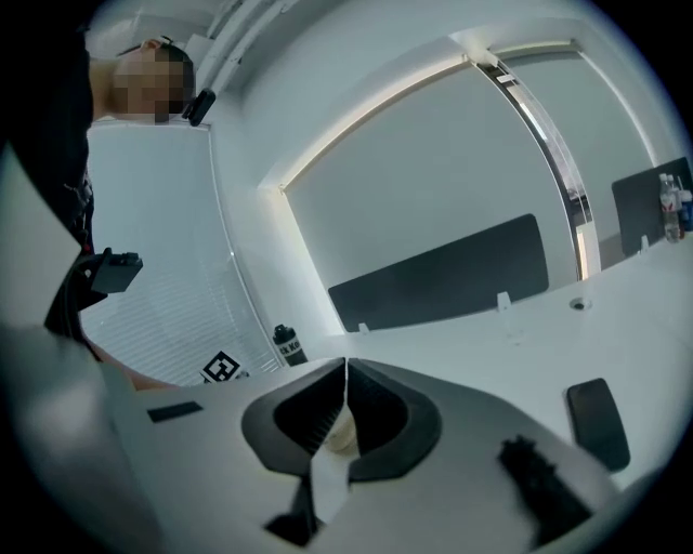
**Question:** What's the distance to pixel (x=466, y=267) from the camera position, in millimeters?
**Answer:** 424 millimeters

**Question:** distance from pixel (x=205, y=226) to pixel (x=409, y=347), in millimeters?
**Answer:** 1015 millimeters

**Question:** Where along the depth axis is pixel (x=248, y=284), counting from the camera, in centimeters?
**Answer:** 72.1 centimeters

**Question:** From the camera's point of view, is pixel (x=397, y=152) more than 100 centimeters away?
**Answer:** no

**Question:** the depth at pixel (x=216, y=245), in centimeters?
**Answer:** 65.2 centimeters

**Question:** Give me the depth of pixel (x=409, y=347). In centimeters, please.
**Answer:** 46.5 centimeters

